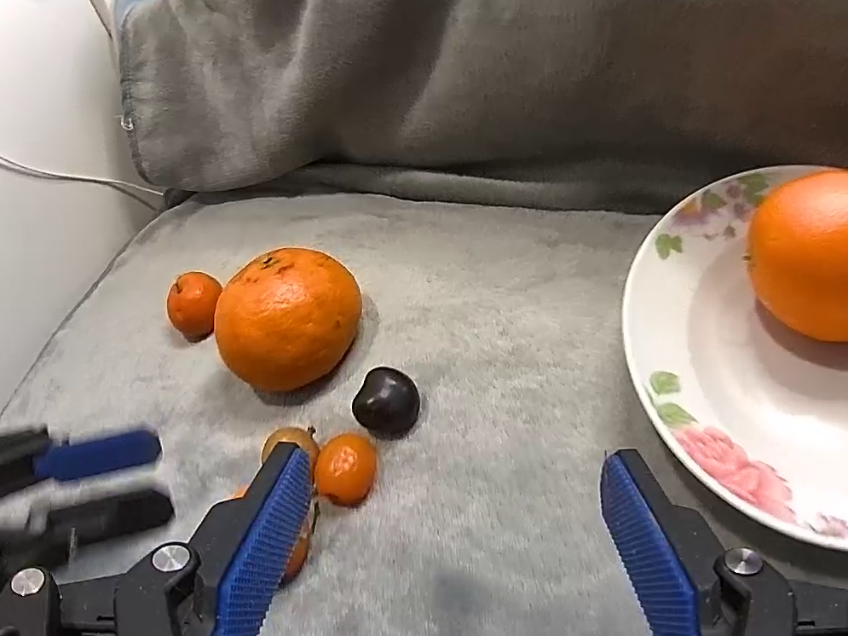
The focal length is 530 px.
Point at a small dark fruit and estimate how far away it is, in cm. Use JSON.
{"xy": [387, 399], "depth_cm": 20.9}
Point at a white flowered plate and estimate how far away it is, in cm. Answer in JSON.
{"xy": [761, 411], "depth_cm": 16.6}
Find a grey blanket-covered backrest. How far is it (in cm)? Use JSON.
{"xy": [529, 10], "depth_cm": 20.1}
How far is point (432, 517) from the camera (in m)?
0.186
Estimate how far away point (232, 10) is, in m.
0.276
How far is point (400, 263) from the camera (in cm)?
28.9
